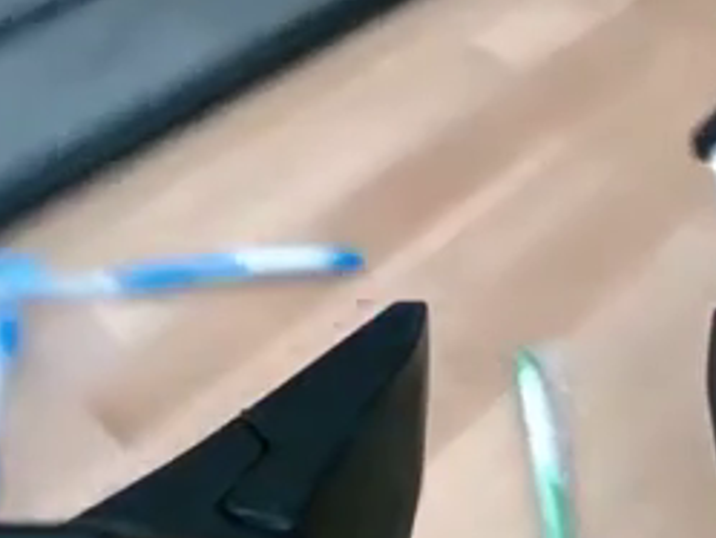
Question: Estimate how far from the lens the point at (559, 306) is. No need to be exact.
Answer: The point at (559, 306) sits 18 inches from the camera.

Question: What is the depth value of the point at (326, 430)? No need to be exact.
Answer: The point at (326, 430) lies at roughly 3 inches from the camera.

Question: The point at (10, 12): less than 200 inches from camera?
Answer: yes

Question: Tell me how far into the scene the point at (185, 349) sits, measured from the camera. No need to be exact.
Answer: The depth of the point at (185, 349) is 18 inches.

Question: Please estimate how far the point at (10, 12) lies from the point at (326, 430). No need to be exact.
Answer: The point at (10, 12) and the point at (326, 430) are 81 inches apart.

